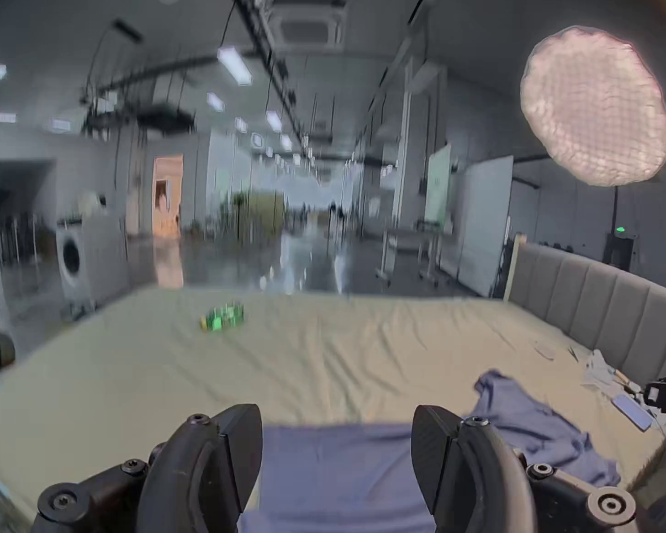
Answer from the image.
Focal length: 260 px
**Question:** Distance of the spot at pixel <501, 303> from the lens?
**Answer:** 4.1 ft

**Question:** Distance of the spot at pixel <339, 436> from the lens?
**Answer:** 1.3 ft

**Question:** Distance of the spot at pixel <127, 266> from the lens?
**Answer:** 7.2 ft

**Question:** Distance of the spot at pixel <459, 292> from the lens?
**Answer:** 10.6 ft

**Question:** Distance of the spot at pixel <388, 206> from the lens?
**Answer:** 24.2 ft

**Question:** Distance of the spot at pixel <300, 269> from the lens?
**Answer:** 12.7 ft

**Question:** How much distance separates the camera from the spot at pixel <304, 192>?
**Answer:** 24.7 ft

